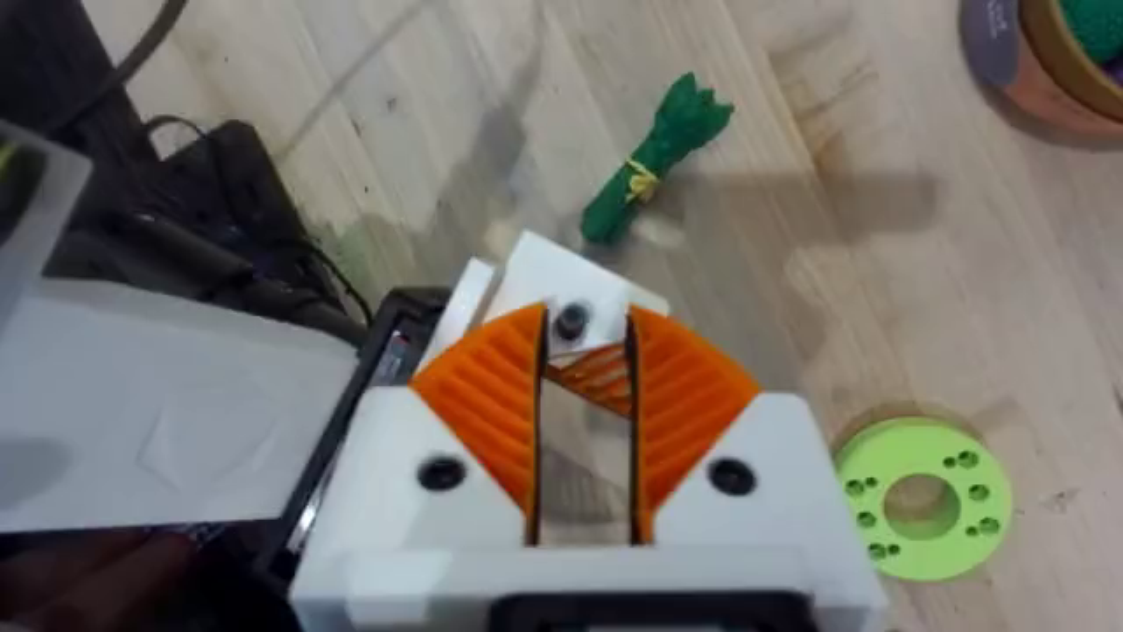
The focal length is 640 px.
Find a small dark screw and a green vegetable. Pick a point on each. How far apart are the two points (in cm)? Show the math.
Small dark screw: at (571, 320), depth ≈ 20.1 cm
Green vegetable: at (653, 144), depth ≈ 33.9 cm
Difference in the image plane ≈ 10.0 cm
Depth difference = 33.9 − 20.1 = 13.8 cm
Distance = √(difference in the image plane² + depth difference²) = √(10.0² + 13.8²) = 17.0 cm
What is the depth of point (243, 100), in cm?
40.5
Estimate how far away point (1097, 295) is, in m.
0.324
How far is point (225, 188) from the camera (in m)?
0.401
